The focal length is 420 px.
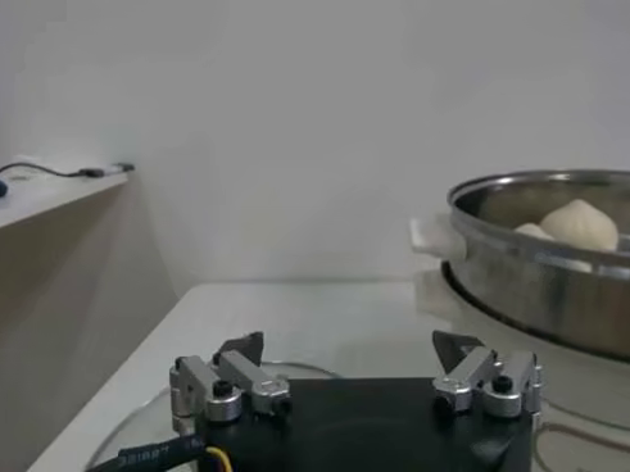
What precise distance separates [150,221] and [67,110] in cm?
22.5

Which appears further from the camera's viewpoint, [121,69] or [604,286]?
[121,69]

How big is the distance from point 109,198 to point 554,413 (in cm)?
73.0

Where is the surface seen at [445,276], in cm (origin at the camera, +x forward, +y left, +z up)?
(39.3, -12.3, -3.8)

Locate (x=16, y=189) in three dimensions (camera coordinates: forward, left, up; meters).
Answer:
(0.604, 0.423, 0.066)

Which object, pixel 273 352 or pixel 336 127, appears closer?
pixel 273 352

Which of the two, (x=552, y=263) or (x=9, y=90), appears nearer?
(x=552, y=263)

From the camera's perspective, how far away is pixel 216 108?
686 mm

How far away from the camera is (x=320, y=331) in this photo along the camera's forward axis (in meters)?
0.595

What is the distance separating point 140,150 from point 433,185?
0.494 metres

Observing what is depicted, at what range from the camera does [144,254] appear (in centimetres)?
78.0

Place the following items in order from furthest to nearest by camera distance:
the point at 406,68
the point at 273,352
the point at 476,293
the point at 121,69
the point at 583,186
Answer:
the point at 121,69 → the point at 406,68 → the point at 273,352 → the point at 583,186 → the point at 476,293

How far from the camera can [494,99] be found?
2.050 ft

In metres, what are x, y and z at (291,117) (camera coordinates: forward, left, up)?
(0.675, 0.036, 0.189)

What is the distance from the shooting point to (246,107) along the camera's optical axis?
67.9 centimetres

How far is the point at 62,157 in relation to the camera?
0.744 m

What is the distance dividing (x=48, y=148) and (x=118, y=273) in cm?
24.9

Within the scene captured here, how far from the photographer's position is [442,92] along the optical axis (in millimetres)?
632

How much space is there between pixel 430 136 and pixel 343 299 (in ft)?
0.962

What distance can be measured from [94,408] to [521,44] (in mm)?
727

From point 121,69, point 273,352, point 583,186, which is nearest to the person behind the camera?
point 583,186

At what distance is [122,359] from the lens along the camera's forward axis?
2.802ft

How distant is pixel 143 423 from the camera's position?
1.447ft
